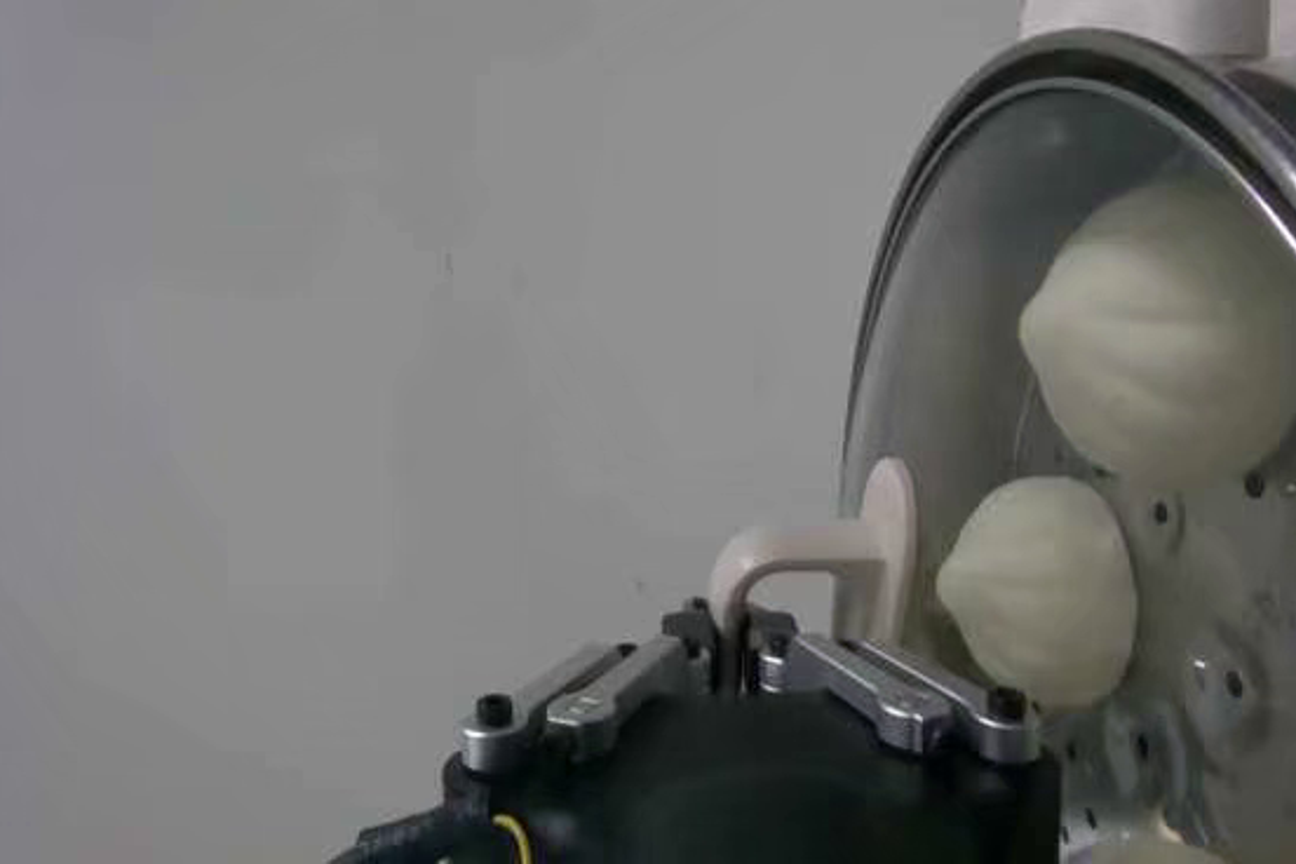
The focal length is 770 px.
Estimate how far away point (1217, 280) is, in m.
0.164
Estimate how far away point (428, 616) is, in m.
0.553
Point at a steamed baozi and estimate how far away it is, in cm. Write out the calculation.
Location: (1036, 574)
Edge pixels: (991, 495), (1103, 693)
Size in the image = sqrt((1103 - 991)**2 + (693 - 495)**2) = 227 px
Physical size ~ 6.9 cm
Distance from the camera = focal length * physical size / size in the image = 770 * 6.9 / 227 = 23.4 cm
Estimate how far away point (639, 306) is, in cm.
53.2
